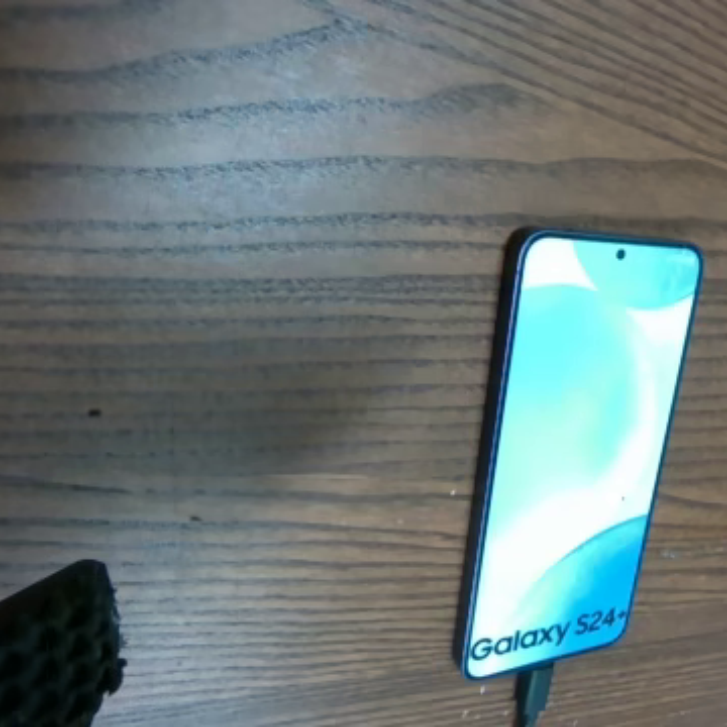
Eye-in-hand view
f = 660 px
Input: you're the gripper. is the phone at (600, 289) less than 25 centimetres from your fingertips? Answer yes or no.
Output: yes
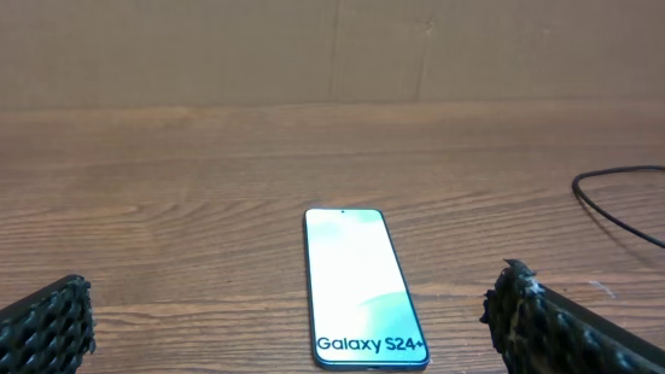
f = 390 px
Input: you're the gripper. is the phone at (366, 327) less than 11 centimetres from your fingertips? Answer yes or no.
Output: no
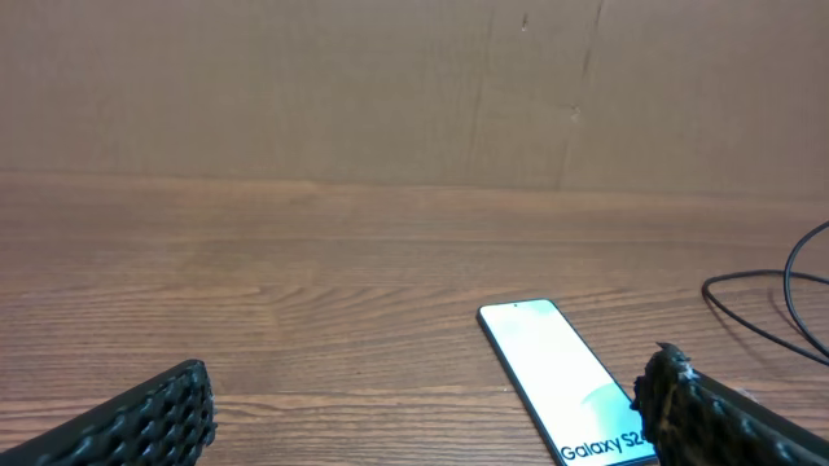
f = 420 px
Input: you're the gripper. is the phone at (577, 401) less than 61 centimetres from your fingertips? Answer yes or no.
Output: yes
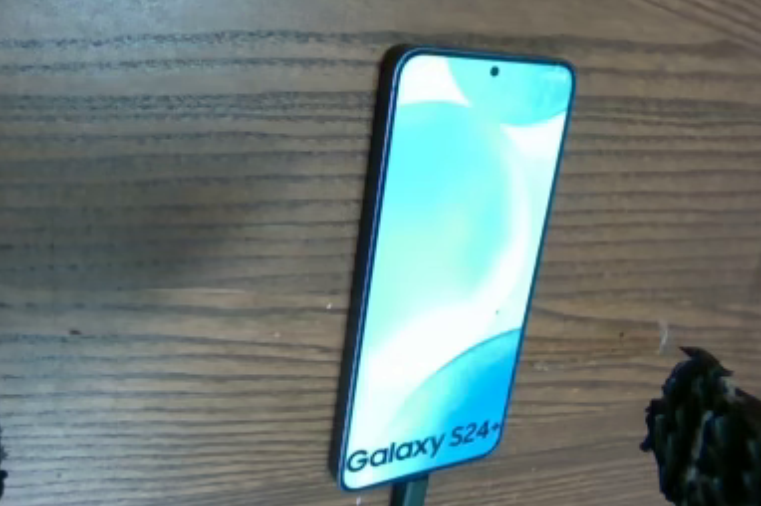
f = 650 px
Input: you're the gripper. is the phone at (471, 106) less than 7.1 centimetres from your fingertips? Answer yes or no.
Output: no
